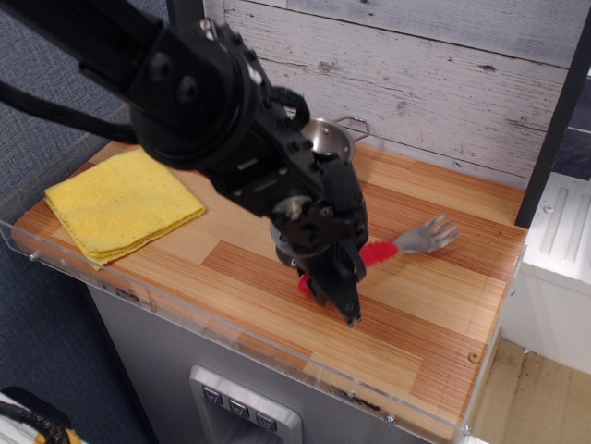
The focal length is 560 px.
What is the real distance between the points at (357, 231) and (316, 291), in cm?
8.9
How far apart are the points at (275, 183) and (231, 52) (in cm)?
6.0
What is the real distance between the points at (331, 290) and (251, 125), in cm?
17.1
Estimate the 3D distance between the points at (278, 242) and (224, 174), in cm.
9.8
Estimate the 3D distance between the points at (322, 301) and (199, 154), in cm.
20.5
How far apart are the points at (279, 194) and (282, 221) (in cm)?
1.5
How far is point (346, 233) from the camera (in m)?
0.289
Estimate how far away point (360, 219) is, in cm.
29.1
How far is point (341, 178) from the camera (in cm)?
29.2
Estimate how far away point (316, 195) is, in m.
0.257
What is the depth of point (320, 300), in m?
0.368
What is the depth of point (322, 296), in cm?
36.6
